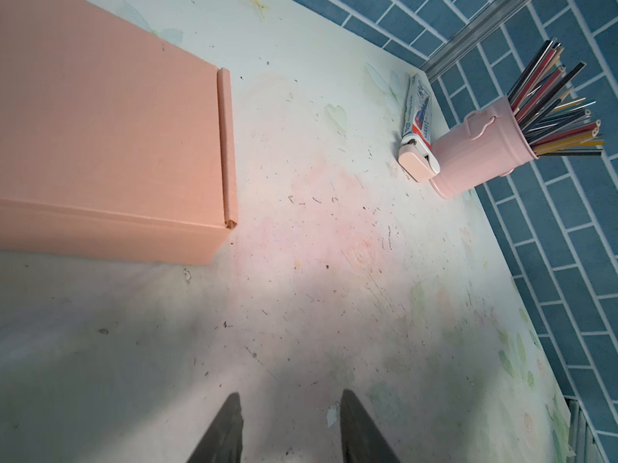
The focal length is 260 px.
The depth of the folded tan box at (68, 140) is 0.100 m.
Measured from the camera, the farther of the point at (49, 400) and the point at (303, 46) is the point at (303, 46).
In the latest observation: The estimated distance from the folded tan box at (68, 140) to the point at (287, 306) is 0.148 m.
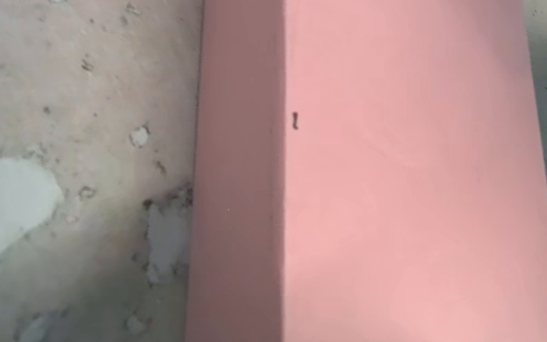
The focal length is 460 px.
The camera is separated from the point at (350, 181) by 0.096 m.
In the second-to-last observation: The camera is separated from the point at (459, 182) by 0.425 m.
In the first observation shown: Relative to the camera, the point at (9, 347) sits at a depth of 0.095 m.
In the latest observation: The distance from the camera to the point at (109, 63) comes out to 0.116 m.
